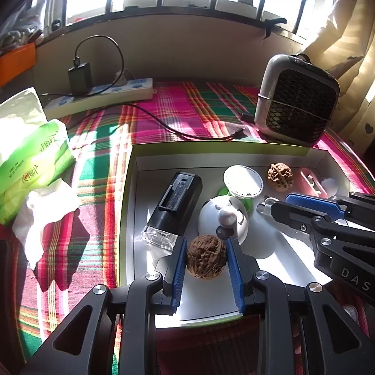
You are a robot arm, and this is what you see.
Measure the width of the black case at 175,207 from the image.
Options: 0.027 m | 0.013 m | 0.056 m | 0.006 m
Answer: 0.027 m
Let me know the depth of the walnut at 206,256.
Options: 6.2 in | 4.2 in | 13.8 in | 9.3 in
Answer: 4.2 in
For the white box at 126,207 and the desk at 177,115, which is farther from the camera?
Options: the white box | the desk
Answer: the desk
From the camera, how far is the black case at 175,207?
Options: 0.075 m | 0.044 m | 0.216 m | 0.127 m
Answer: 0.127 m
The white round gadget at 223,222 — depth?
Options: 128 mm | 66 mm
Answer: 128 mm
